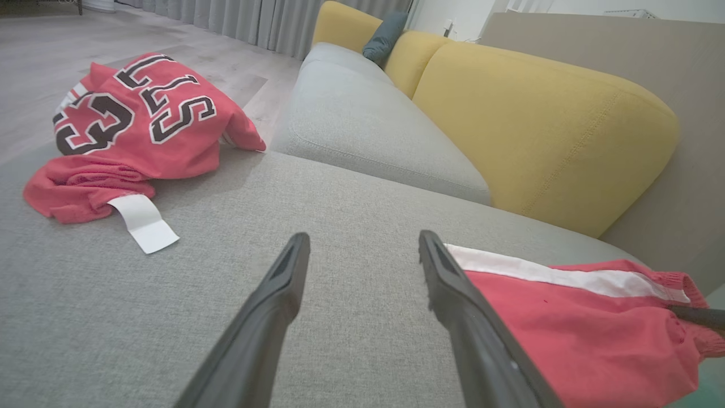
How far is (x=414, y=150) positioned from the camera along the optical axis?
684 millimetres

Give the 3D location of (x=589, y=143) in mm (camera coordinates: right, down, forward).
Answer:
(496, -159, 588)

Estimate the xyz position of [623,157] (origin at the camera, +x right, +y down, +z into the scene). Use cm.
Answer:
(58.7, -13.3, 59.8)

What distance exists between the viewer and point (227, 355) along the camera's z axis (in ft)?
0.196

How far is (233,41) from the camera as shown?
2939 millimetres

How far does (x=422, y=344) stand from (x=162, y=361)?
17.0 centimetres

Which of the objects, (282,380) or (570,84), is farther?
(570,84)

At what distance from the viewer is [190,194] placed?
26.1cm

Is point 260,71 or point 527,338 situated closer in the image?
point 527,338

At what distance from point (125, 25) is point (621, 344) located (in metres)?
3.307

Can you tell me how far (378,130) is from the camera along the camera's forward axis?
2.255 feet

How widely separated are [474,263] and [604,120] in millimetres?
547

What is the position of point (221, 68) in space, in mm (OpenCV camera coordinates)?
(-1021, -1065, 1958)

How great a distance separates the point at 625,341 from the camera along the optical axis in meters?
0.248

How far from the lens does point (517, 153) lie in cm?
72.8

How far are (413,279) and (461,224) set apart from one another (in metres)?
0.159

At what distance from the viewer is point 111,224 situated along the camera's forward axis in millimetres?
208

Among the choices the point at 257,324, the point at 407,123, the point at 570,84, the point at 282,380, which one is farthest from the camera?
the point at 407,123

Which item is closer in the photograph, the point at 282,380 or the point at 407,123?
the point at 282,380

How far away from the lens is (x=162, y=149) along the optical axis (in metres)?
0.232

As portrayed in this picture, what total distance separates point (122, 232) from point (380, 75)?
5.842ft

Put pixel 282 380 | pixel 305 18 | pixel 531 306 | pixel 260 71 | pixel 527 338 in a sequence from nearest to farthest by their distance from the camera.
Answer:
pixel 282 380, pixel 527 338, pixel 531 306, pixel 260 71, pixel 305 18

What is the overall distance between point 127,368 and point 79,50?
2.158m
